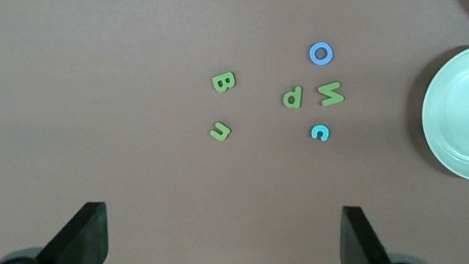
How far must the jaws travel forward to reach the level of the small green letter at <222, 81>? (in cm) A rough figure will do.
Depth-wise, along the approach, the small green letter at <222, 81> lies in front of the fingers by 42 centimeters.
If the jaws kept going straight ahead, would they pass within 1.5 centimeters of the small green letter at <222, 81>?
No.
